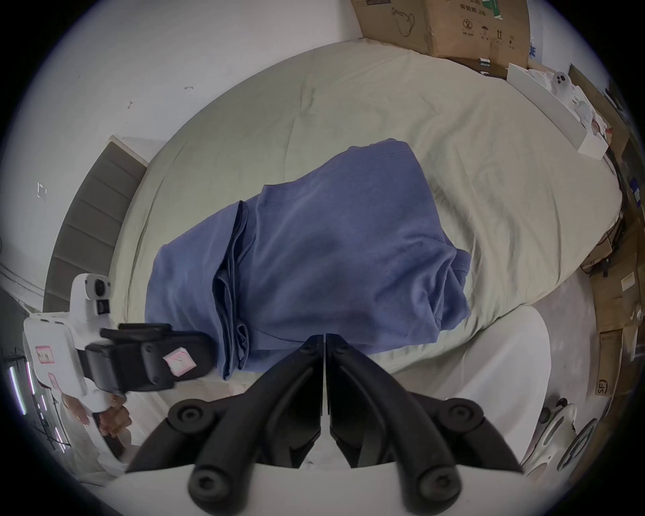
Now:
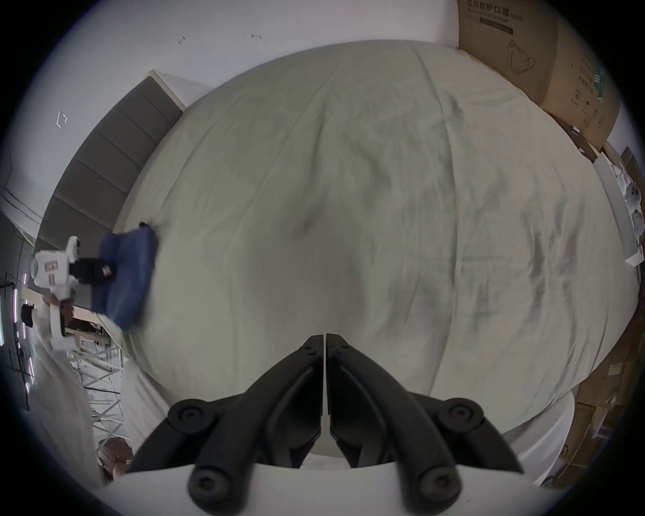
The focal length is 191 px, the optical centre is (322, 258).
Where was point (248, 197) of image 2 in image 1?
[181, 220]
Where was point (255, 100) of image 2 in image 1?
[190, 149]
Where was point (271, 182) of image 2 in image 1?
[191, 206]
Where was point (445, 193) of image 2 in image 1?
[278, 169]
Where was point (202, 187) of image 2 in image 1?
[160, 223]
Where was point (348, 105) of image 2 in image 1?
[238, 135]
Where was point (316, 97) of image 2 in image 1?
[222, 136]
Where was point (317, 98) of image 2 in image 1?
[222, 137]
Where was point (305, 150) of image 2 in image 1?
[208, 179]
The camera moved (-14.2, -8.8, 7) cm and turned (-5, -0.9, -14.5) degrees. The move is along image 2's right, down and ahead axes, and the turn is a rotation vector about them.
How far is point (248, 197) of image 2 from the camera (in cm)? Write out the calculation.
Match in image 1: (181, 220)
Lens distortion: too large to triangulate
Depth by eye ≈ 21.9 cm
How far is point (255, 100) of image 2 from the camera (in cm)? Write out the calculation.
Match in image 1: (190, 149)
Lens distortion: too large to triangulate
Depth by eye ≈ 33.9 cm
